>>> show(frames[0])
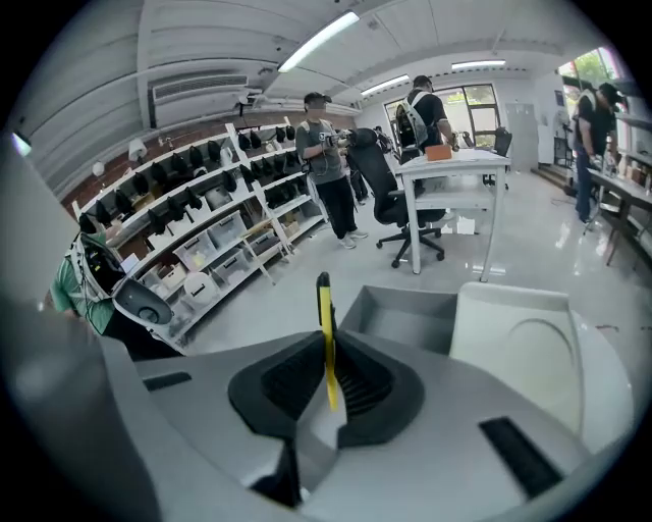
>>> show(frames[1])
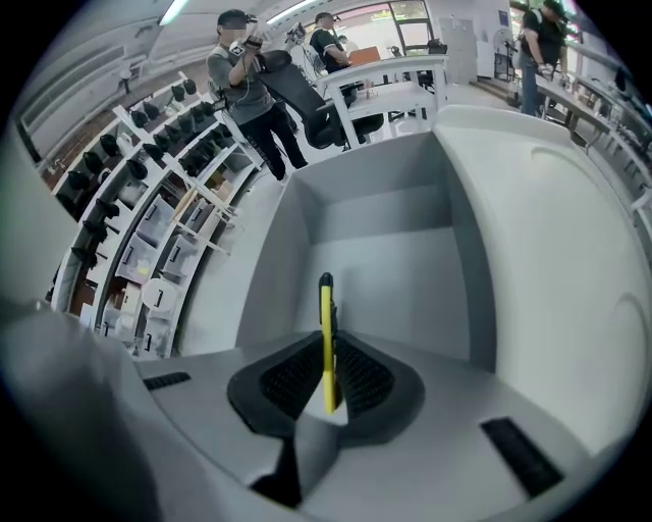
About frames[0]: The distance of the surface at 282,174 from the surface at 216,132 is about one hundred thirty-seven centimetres.
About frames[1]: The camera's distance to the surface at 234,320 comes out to one hundred six centimetres.
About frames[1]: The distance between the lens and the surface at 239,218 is one hundred seventy-three centimetres.
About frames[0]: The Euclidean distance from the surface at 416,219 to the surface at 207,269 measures two hundred fifteen centimetres.
